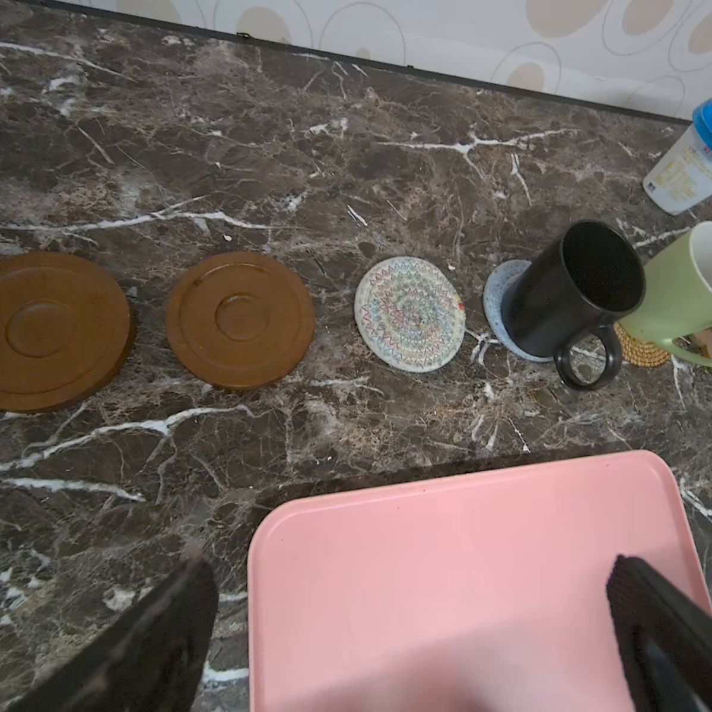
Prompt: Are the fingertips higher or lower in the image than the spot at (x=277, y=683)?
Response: higher

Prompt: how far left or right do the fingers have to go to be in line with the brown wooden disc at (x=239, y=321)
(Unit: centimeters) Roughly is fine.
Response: left: 14

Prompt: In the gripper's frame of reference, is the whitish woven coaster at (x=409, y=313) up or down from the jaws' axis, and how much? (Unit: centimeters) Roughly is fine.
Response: down: 4

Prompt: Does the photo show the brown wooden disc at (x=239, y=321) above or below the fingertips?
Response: above

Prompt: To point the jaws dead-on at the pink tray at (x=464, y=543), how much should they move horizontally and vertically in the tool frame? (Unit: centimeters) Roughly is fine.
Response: right: 4, down: 18

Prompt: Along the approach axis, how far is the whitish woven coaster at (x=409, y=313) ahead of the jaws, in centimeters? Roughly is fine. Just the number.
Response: 28

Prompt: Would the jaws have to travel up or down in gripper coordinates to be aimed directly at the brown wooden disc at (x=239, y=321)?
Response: down

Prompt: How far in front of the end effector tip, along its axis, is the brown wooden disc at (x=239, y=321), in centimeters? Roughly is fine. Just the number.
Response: 23

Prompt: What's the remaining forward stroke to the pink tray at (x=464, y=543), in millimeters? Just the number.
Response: 159

